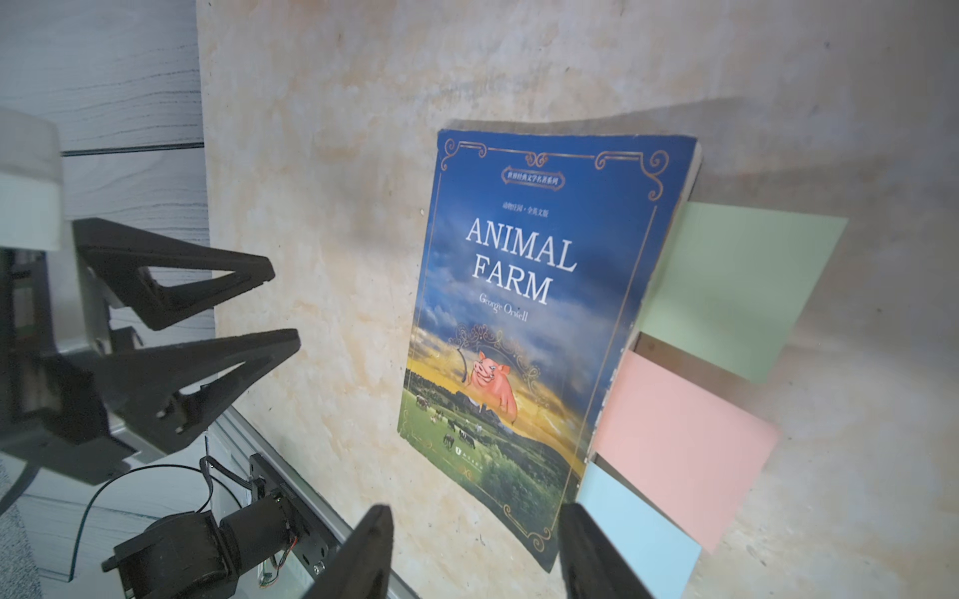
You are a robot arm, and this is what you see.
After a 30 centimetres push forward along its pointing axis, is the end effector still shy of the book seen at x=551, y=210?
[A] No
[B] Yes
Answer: A
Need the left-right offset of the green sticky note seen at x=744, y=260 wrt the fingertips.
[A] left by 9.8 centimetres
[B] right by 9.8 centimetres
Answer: B
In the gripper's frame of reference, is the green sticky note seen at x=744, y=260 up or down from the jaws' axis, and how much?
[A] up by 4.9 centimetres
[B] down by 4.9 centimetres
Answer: A
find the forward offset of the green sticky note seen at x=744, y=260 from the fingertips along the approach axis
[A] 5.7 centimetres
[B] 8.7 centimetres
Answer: A
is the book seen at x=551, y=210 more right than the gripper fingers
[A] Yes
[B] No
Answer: A
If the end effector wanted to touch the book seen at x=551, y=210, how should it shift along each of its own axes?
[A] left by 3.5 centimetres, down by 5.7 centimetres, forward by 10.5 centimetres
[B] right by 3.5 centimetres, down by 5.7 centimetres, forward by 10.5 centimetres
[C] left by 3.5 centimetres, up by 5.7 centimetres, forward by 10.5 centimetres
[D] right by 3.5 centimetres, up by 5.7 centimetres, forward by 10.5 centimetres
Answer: D
